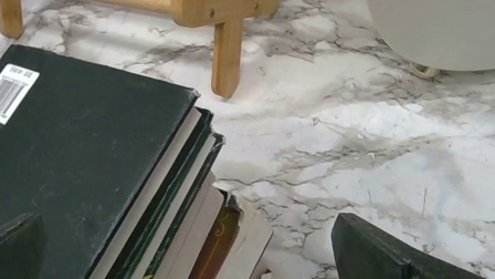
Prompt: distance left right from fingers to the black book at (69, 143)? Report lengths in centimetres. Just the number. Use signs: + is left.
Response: 5.2

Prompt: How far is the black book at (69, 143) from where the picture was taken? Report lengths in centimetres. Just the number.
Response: 20.7

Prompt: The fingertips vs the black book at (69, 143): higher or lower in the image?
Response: lower

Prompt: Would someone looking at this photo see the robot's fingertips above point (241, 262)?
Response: yes

